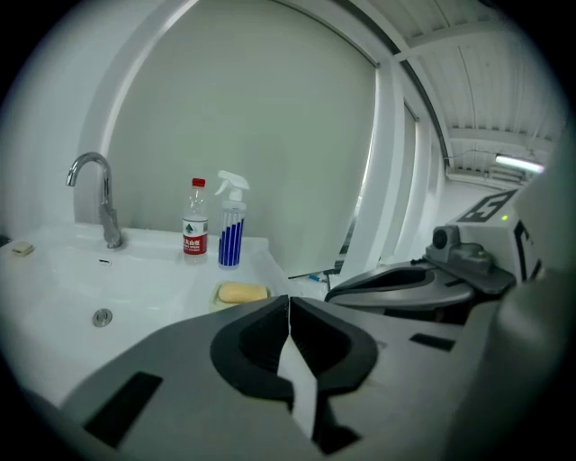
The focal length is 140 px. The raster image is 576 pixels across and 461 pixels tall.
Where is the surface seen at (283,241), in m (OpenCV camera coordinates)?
(-0.025, 0.070, 0.796)

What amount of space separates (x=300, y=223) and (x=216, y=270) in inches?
22.34

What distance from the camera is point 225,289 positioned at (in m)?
0.242

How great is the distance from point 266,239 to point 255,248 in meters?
0.056

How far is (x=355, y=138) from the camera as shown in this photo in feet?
2.704

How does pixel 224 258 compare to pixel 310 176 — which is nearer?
pixel 224 258

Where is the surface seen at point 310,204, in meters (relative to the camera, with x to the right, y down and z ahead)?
(0.132, -0.151, 0.804)

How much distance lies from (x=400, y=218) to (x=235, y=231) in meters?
1.885

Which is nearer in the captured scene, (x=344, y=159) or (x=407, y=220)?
(x=344, y=159)

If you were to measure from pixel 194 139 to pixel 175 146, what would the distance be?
0.294 ft

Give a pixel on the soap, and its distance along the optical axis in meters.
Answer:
(242, 292), 0.247 meters

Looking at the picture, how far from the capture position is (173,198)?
0.470 m

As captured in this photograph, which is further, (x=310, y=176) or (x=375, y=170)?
(x=375, y=170)

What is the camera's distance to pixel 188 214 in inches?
11.22

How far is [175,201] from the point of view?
1.564ft

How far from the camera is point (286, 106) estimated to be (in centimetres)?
56.3

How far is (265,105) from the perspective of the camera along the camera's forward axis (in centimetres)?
52.0

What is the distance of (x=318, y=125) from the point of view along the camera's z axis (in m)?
0.670
